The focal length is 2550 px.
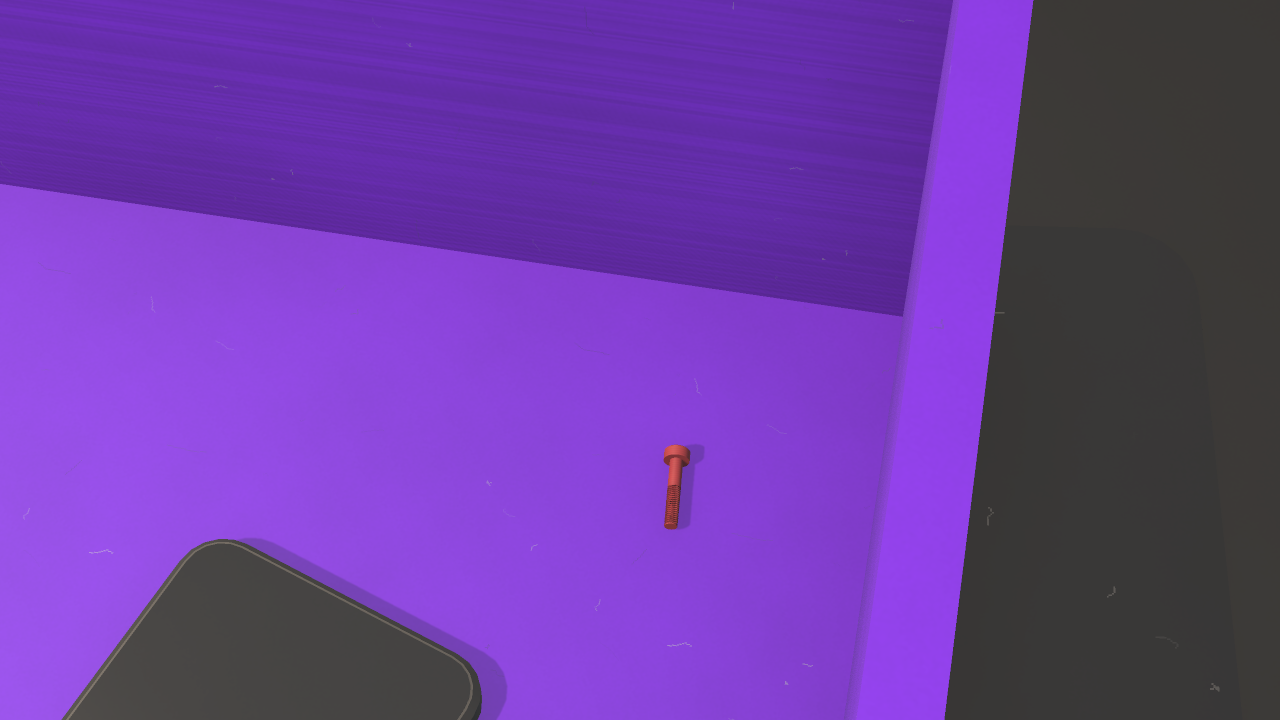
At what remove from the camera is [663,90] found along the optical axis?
523mm

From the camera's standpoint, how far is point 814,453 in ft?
1.830

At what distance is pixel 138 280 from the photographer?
22.93 inches

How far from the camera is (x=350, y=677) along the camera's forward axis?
52.0 cm

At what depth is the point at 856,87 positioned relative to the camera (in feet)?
1.679

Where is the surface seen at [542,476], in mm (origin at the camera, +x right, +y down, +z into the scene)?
(-21, 25, 555)

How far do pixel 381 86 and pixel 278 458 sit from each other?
0.085 metres

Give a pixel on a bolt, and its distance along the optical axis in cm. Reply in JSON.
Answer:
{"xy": [676, 465], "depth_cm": 55.1}

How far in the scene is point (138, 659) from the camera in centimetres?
52.2

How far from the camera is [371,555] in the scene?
54.4cm

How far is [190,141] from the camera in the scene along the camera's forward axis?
56.9 centimetres

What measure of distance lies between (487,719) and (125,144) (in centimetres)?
15.7

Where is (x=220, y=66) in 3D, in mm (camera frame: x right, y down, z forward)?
(-89, -63, 543)

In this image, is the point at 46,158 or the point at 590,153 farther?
the point at 46,158

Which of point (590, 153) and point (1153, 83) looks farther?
point (1153, 83)

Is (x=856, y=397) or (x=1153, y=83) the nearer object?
(x=856, y=397)

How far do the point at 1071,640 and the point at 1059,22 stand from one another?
6.67 inches

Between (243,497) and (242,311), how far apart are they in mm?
49
